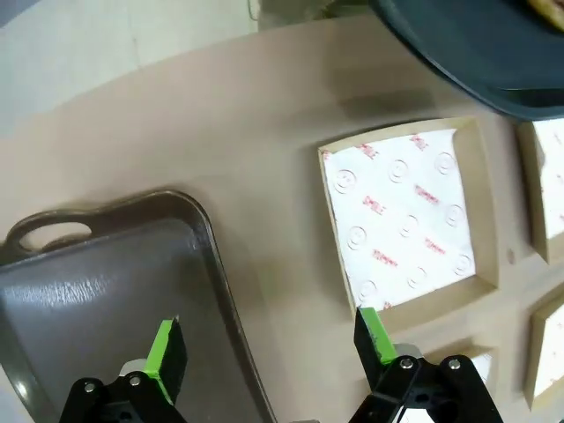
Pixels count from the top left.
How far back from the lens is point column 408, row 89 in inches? 9.2 inches
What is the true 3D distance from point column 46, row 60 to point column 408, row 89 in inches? 12.9 inches
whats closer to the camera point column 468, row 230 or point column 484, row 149 point column 484, row 149
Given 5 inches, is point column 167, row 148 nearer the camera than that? no
